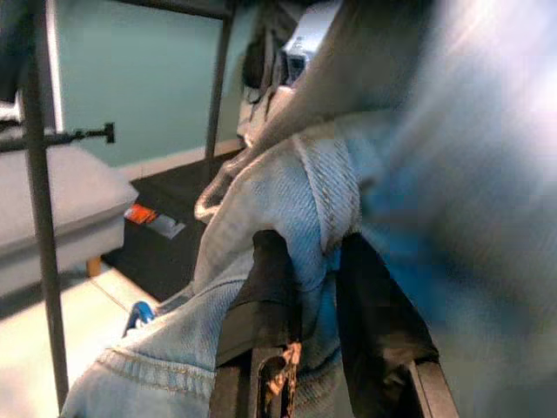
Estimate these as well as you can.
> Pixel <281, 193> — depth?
8.7 cm
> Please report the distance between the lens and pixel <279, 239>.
8.3 cm
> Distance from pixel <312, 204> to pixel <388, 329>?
3.2 cm
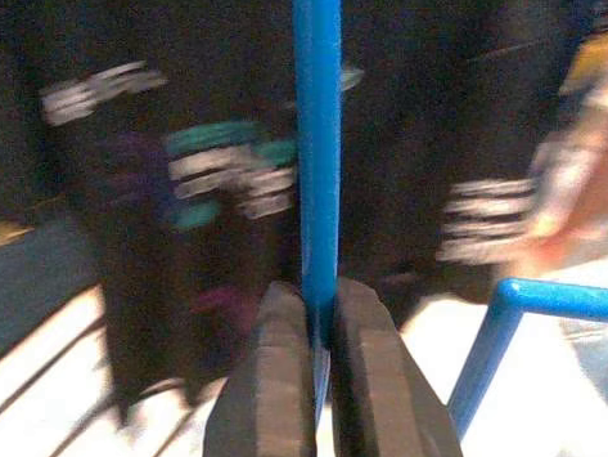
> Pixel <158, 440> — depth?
84.6 cm
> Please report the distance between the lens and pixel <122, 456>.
82.6 cm
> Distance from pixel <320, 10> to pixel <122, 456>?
90.3 cm
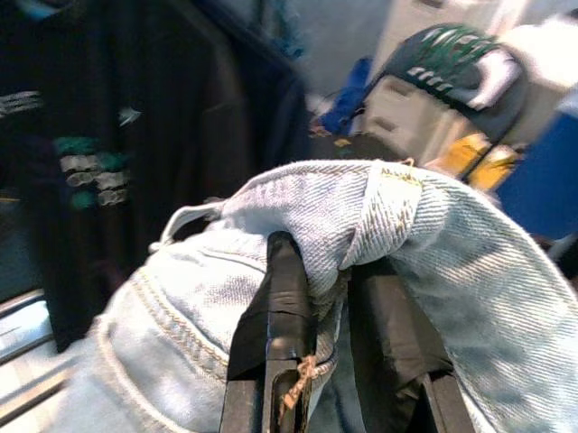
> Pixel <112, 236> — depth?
48.8 cm
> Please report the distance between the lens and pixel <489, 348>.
9.0 cm
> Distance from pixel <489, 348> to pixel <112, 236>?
49.2 cm
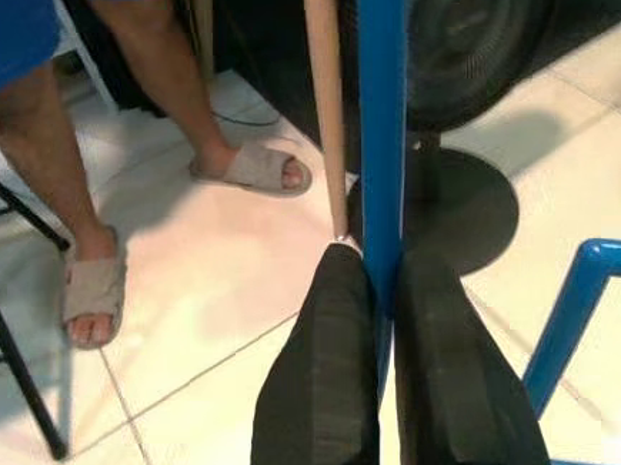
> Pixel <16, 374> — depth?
82.1 cm
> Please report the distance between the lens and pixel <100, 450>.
89.0 cm
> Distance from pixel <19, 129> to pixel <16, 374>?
34.8 cm
